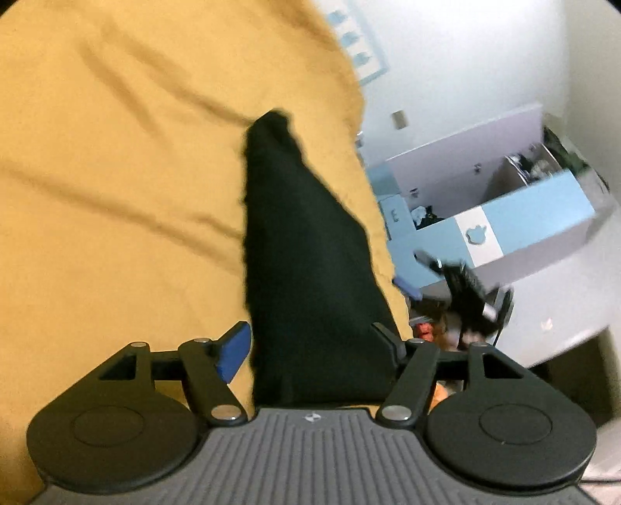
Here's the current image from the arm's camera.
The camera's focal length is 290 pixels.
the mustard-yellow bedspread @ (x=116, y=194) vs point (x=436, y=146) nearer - the mustard-yellow bedspread @ (x=116, y=194)
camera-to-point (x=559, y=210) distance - 4.8 ft
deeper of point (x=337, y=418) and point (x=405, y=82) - point (x=405, y=82)
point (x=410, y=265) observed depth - 6.4 ft
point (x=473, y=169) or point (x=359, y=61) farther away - point (x=473, y=169)
